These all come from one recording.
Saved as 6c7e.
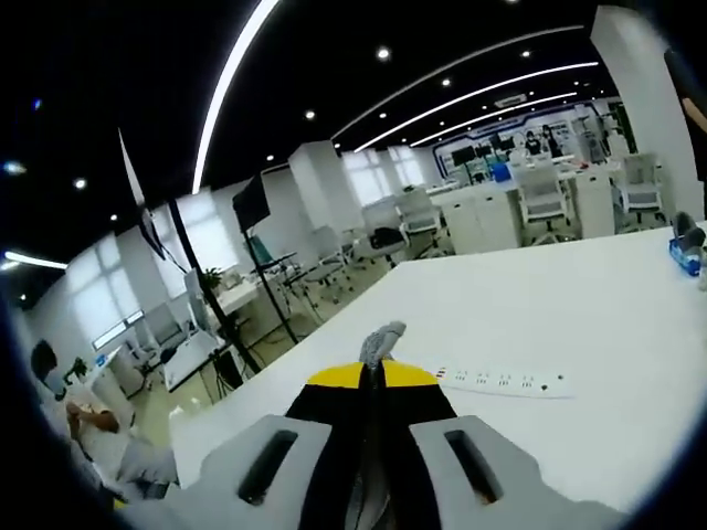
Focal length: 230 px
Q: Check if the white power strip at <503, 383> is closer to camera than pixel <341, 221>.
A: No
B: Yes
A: B
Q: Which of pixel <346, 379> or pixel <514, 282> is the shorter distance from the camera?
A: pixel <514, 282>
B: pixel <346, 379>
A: B
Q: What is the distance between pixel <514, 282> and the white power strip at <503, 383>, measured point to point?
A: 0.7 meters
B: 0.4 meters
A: B
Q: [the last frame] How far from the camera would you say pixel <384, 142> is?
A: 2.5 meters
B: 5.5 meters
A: B
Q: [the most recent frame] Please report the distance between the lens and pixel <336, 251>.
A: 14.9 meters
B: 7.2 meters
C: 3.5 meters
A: C
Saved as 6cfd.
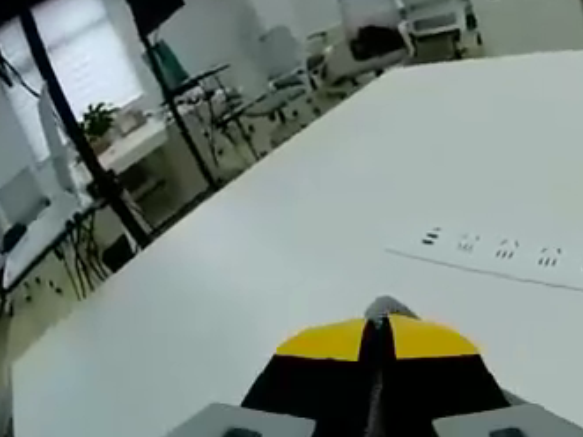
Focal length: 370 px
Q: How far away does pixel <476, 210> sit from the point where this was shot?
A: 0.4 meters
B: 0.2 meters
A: A
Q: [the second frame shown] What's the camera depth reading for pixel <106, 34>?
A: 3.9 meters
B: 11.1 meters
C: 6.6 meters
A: A
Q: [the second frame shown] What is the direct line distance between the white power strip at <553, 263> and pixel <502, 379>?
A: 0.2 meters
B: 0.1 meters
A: B
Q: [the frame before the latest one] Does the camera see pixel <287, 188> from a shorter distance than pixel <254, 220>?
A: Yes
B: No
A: B
